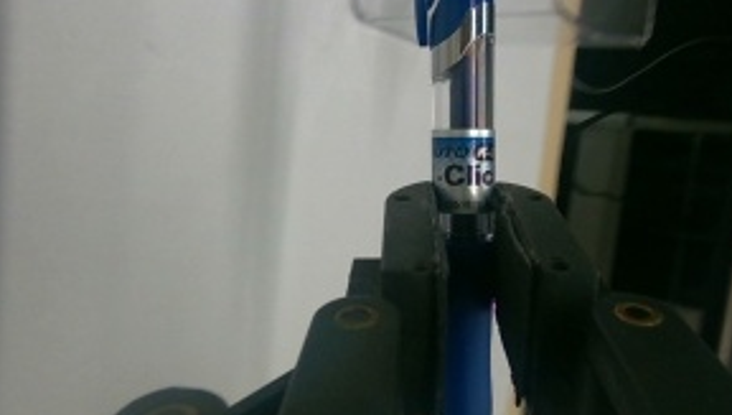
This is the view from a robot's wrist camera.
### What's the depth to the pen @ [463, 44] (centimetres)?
8.1cm

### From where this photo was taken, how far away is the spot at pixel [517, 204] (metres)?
0.085m

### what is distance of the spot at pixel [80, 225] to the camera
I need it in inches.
6.0in

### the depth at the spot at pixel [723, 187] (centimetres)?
135.7cm

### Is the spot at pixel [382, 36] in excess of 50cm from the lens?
no

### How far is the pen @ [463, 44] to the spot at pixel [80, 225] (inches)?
4.7in

